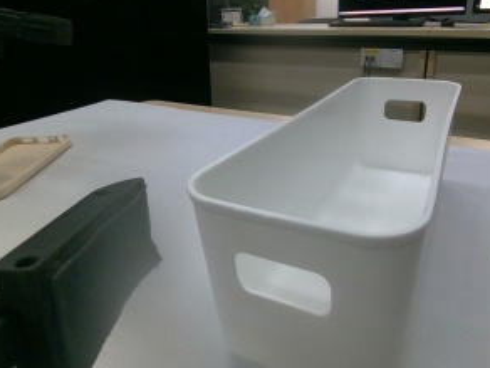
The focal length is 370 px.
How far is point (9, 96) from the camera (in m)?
1.29
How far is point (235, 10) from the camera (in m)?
2.14
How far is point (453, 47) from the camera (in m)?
1.08
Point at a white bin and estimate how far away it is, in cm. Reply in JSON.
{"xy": [314, 202], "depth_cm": 29.9}
